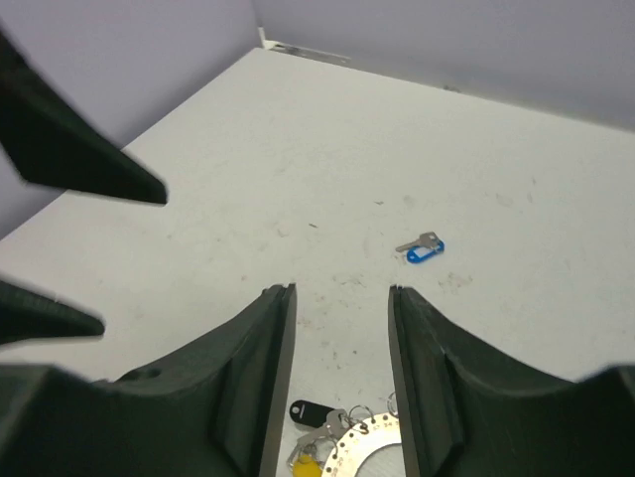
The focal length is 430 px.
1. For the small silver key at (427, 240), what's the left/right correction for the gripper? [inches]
3.9 right
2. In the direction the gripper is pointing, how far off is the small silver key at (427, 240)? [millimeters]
253
